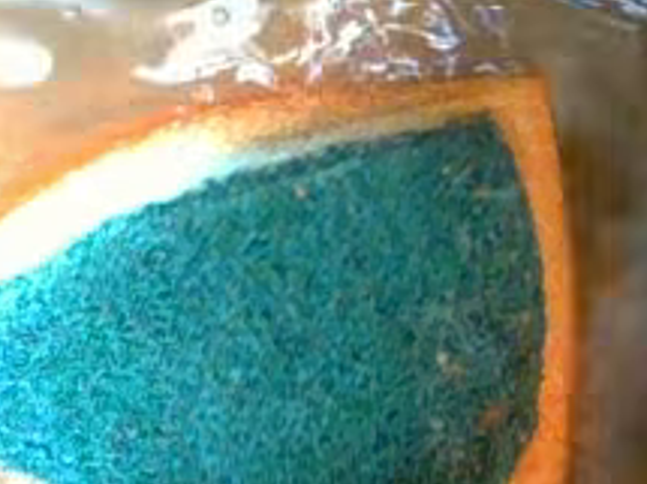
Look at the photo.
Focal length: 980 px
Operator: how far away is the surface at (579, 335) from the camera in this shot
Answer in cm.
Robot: That's 9.0 cm.
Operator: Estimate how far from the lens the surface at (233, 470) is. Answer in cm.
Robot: Depth: 8.0 cm.
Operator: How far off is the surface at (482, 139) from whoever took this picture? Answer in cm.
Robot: About 8.0 cm.
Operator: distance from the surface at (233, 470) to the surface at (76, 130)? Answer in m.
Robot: They're about 0.036 m apart.
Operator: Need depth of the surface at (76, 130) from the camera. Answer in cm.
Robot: Maybe 9.4 cm.
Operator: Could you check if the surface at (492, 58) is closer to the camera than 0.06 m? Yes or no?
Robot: No.
